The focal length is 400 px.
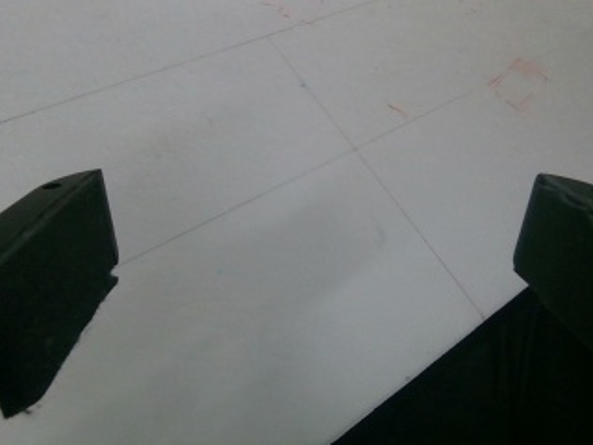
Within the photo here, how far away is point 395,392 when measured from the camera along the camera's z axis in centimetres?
17.2

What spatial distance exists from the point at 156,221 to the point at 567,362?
0.203 metres

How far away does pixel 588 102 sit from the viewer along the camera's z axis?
0.272 metres

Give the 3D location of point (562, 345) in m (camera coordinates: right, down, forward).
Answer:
(0.127, 0.059, 0.193)

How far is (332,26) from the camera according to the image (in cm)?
25.9

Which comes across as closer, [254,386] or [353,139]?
[254,386]

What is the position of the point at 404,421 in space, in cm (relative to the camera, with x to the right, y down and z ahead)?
(4.5, 8.3, 16.8)

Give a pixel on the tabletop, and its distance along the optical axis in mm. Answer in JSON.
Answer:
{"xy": [269, 139], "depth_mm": 214}

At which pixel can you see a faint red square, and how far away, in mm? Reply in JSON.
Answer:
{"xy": [519, 82], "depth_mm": 268}

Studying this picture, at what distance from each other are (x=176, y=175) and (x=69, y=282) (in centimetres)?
12.9

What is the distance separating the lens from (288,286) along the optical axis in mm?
183

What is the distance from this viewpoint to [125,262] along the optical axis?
0.569 feet

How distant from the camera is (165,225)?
0.184m

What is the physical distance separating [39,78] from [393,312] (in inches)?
8.38

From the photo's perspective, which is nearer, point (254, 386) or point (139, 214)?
point (254, 386)

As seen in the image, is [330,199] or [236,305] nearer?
[236,305]

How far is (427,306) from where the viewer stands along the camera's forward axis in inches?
7.51

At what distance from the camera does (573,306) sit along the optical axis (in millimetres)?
76
